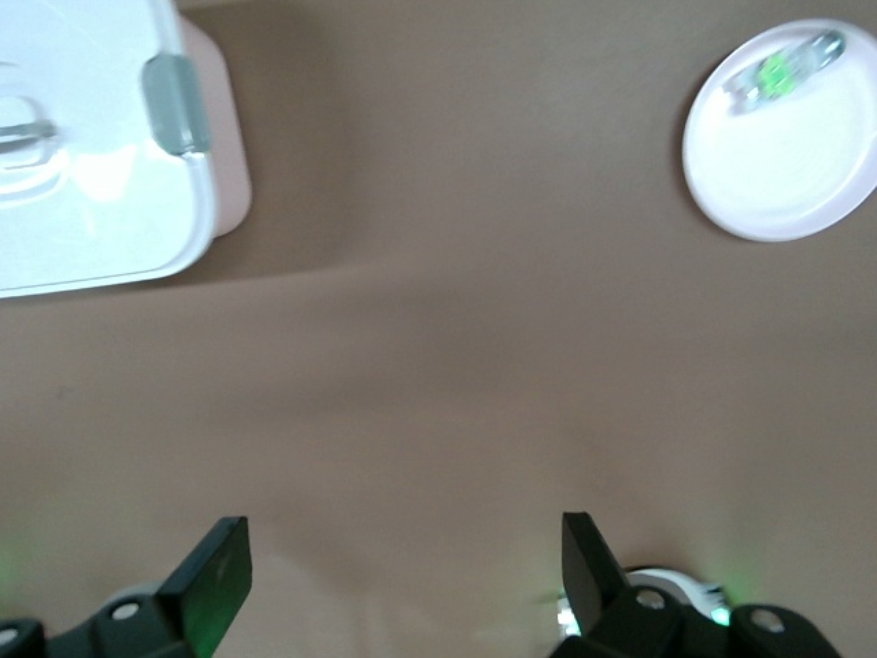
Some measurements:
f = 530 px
Query: Tell me if the box at (x=84, y=150) is further right than the fingers. Answer in JSON.
Result: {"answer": false}
Query: In image space from the wrist cam, does the gripper go up or down toward the box at (x=84, y=150)? Answer in JSON.
Result: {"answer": "up"}
Query: Can you tell how far the box at (x=84, y=150) is from the camera? In centimetres, please. Answer in JSON.
Result: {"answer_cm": 38.6}
